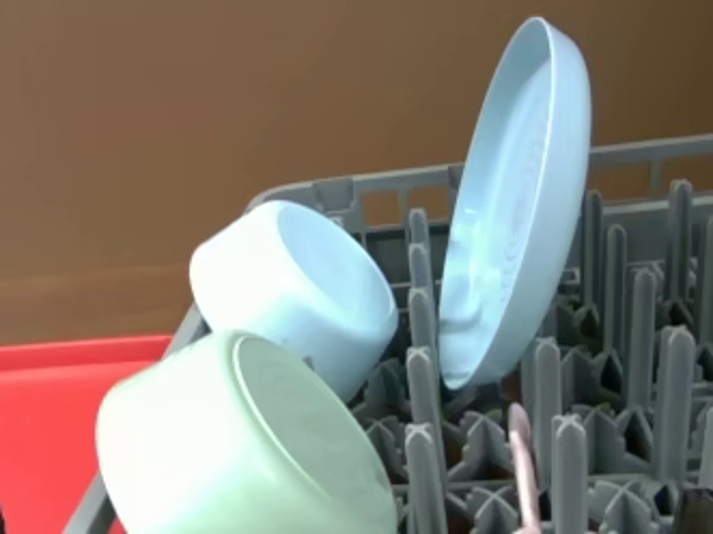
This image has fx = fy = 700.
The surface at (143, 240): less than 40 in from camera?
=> Yep.
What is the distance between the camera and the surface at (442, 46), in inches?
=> Roughly 22.3 in.
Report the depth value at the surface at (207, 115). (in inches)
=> Roughly 23.7 in.
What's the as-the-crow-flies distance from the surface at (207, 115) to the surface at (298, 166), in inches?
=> Roughly 3.5 in.
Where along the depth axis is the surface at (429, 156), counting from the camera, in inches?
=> Roughly 23.9 in.
